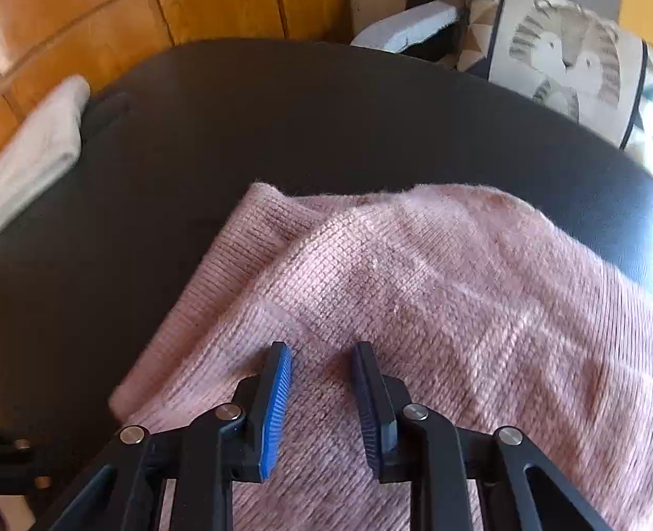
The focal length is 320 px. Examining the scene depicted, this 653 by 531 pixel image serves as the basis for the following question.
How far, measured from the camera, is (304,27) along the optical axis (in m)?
0.834

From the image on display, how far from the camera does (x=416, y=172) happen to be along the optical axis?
195mm

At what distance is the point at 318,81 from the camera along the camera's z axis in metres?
0.280

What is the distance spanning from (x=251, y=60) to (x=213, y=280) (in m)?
0.340

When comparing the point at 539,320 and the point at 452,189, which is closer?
the point at 539,320

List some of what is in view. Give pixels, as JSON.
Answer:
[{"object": "folded white towel", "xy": [24, 166]}]

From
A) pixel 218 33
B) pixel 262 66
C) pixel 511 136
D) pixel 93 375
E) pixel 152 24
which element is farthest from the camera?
pixel 218 33

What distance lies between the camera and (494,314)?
11.2cm

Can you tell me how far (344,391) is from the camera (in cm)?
10.6

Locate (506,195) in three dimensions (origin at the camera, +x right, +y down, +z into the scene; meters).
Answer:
(0.095, -0.037, 0.146)

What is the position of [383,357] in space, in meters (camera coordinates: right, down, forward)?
(0.021, 0.033, 0.111)

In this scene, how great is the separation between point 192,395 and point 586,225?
23.9cm

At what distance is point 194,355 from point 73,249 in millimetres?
190

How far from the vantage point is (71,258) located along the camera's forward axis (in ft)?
0.648

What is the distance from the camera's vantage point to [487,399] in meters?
0.096

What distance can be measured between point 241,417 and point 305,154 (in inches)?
7.31

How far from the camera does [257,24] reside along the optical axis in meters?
0.702

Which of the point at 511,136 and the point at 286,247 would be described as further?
the point at 511,136
